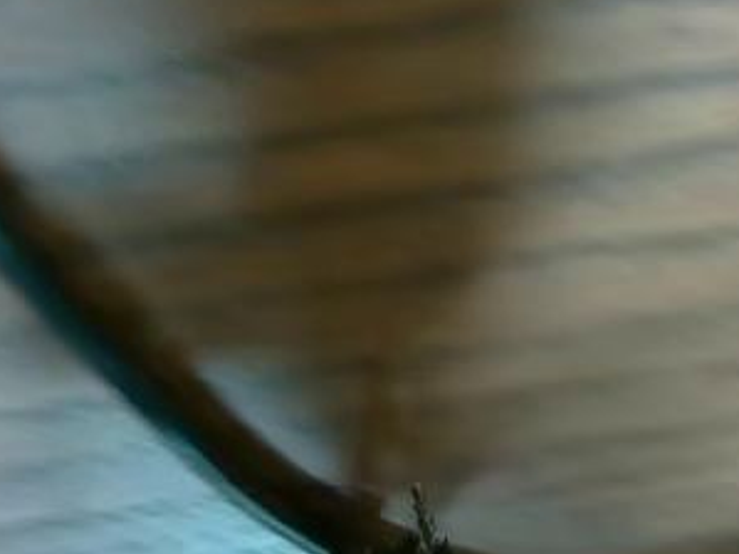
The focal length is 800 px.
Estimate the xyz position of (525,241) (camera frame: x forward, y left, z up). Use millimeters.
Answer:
(91, -18, 4)

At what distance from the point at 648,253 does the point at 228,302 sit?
0.161ft

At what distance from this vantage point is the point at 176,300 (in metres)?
0.091

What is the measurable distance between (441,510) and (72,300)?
5.3 centimetres

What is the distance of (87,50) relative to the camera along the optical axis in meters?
0.081

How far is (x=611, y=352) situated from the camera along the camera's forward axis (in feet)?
0.320

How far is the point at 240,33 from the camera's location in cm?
8.1

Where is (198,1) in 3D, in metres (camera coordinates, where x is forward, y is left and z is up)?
(0.080, 0.017, 0.027)

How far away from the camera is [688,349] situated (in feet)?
0.322

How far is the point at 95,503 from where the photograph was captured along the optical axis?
0.331 ft

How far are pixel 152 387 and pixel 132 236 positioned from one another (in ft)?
0.061

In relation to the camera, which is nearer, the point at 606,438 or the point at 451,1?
the point at 451,1

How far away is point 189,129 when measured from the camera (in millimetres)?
84

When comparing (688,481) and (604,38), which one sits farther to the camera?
(688,481)

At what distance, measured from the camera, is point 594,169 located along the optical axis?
89mm

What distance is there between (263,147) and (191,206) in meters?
0.010

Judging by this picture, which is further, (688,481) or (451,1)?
(688,481)

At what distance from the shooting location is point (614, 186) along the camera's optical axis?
0.294 feet

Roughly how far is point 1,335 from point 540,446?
0.066 metres

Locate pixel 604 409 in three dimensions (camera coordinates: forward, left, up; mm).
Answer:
(101, -30, -17)
